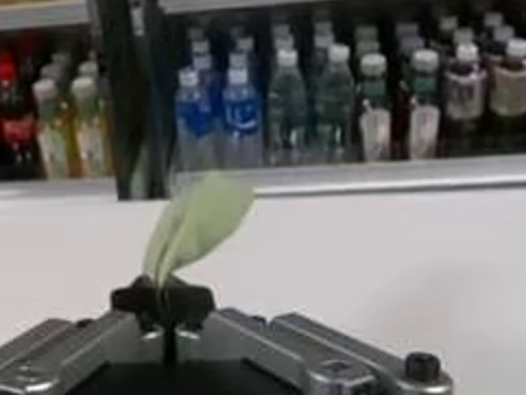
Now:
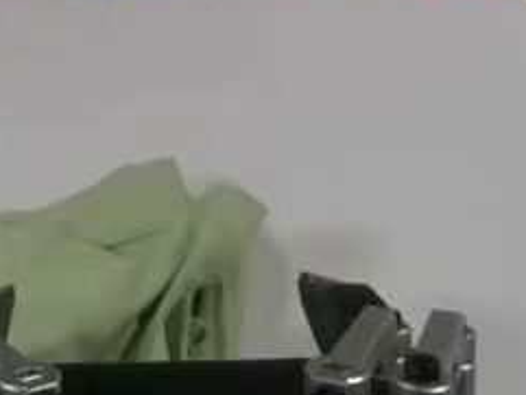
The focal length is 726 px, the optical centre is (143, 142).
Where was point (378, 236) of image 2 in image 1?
out of view
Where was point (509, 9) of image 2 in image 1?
out of view
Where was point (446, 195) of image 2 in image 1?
out of view
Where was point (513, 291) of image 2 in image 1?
out of view
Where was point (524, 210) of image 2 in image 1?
out of view
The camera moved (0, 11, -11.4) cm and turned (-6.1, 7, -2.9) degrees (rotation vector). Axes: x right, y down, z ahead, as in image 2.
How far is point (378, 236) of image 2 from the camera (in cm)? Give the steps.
Match in image 1: out of view, so can't triangulate
Estimated depth ~ 34.9 cm
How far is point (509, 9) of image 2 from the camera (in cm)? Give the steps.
Match in image 1: out of view, so can't triangulate
Estimated depth ~ 54.8 cm
